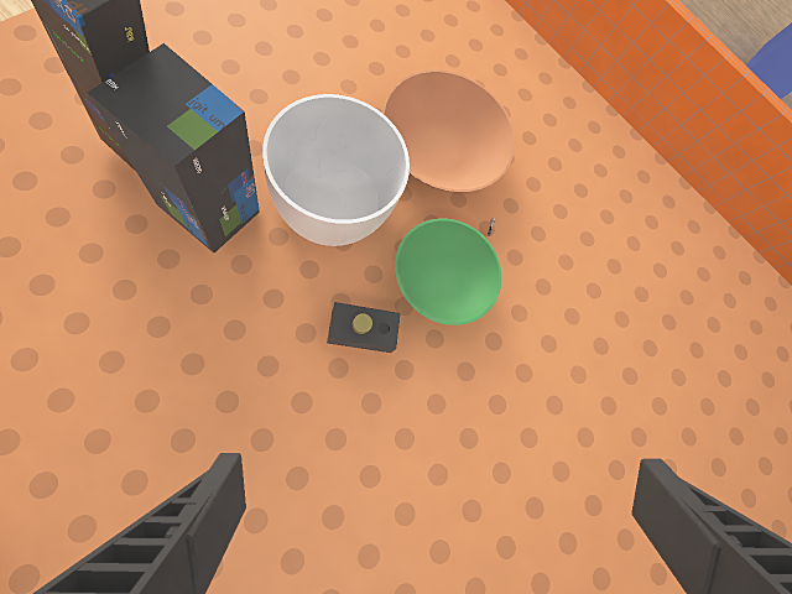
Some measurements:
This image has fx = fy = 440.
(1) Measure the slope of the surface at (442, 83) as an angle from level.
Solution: about 55 deg
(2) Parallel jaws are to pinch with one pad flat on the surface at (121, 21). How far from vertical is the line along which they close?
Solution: about 77 deg
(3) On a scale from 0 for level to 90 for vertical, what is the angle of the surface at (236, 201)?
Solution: about 90 deg
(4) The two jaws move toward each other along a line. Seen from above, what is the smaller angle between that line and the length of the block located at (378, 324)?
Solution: about 6 deg
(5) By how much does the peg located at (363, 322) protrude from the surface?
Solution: about 1 centimeter
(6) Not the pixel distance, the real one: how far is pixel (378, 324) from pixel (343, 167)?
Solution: about 20 centimeters
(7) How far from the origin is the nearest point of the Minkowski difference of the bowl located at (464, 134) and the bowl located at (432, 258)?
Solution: about 3 centimeters
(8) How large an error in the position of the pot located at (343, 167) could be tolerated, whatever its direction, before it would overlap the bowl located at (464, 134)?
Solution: about 1 centimeter
